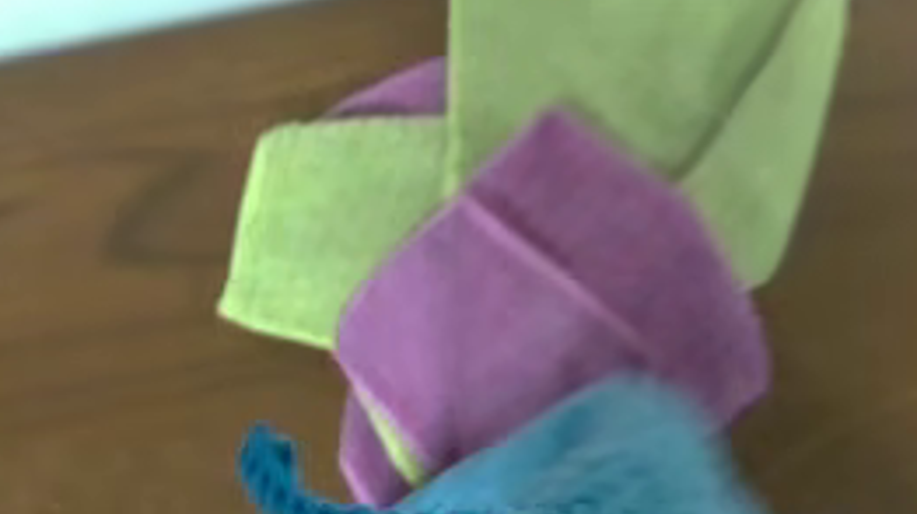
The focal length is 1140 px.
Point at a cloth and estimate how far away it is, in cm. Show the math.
Location: (558, 288)
Edges: (336, 340), (714, 248)
Apparent size = sqrt((714 - 336)**2 + (340 - 248)**2) = 389 px
Real size ~ 13.5 cm
Depth = focal length * real size / apparent size = 1140 * 13.5 / 389 = 39.6 cm
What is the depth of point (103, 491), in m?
0.395
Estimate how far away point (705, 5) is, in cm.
47.8
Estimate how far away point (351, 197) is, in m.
0.414
